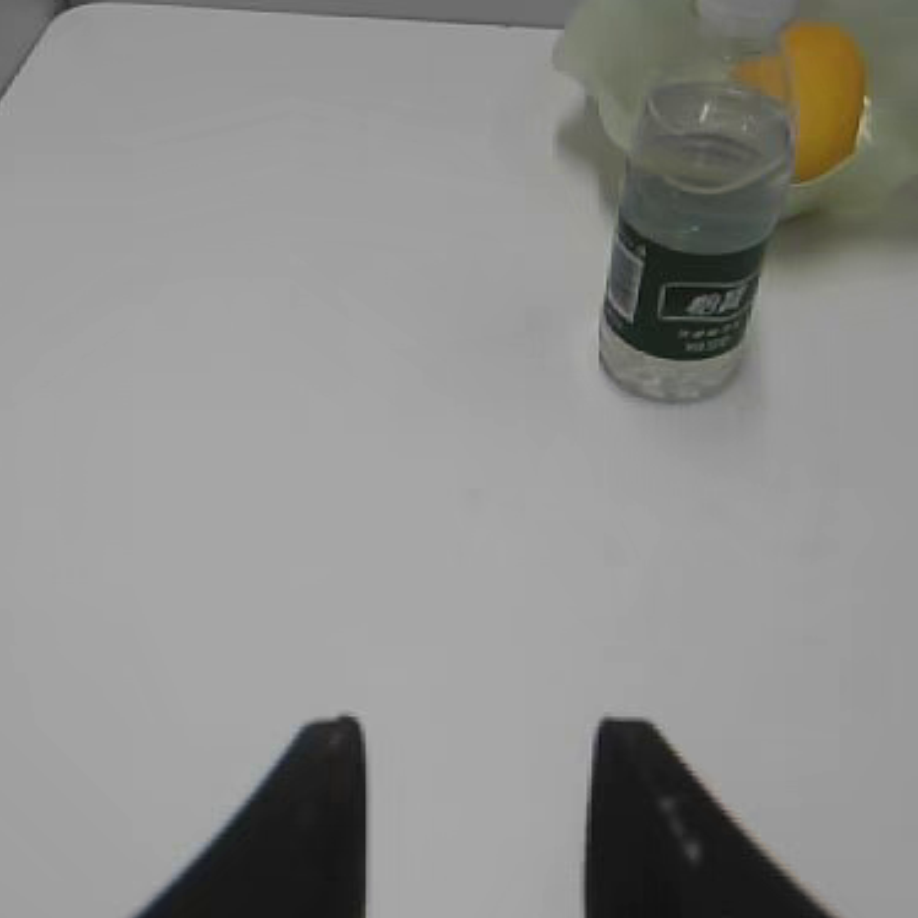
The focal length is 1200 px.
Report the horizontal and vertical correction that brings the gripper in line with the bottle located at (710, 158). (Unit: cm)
Shift it 8.6 centimetres to the right and 3.1 centimetres up.
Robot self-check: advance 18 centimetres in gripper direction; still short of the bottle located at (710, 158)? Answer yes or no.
Yes
